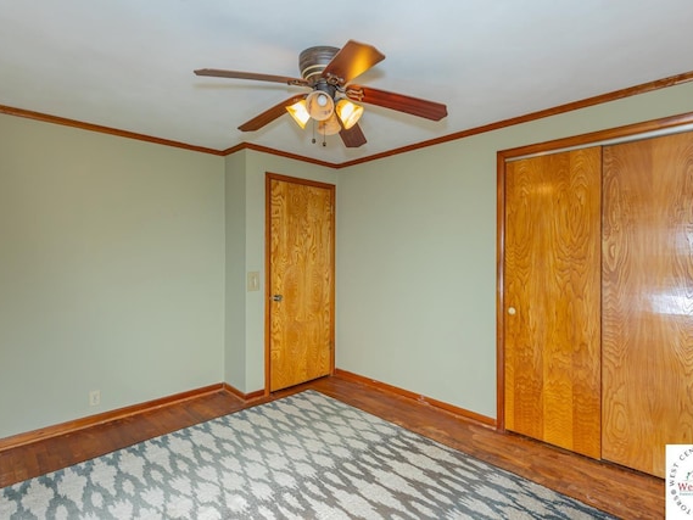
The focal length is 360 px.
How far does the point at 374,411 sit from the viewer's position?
3176 millimetres

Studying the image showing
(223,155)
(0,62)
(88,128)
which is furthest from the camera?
(223,155)

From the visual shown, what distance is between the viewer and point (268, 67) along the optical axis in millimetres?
1983

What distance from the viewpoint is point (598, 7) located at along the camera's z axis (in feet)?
4.88

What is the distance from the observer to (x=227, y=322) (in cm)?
365

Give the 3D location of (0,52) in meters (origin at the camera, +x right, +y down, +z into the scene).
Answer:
(-1.77, -1.06, 1.88)

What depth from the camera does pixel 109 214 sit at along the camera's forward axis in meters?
2.98

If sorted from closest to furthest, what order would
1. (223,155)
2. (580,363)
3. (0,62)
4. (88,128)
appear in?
(0,62)
(580,363)
(88,128)
(223,155)

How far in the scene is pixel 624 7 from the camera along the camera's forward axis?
1.49 meters

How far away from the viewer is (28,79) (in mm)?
2164

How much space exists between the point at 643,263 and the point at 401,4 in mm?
2060

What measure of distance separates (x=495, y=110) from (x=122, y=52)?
7.57ft

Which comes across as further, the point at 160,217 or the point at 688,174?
the point at 160,217

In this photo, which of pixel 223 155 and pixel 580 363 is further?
pixel 223 155

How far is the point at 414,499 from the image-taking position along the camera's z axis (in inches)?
78.5

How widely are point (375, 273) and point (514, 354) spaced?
1.53 meters

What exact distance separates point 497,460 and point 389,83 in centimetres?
254

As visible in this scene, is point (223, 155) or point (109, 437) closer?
point (109, 437)

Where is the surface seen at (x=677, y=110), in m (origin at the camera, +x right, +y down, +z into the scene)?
(1.94, -0.88, 2.04)

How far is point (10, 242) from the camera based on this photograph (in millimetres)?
2577

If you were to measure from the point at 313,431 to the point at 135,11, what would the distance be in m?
2.77

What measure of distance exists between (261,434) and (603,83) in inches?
130

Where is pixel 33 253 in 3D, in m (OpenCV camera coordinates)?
(-2.27, -0.05, 2.66)
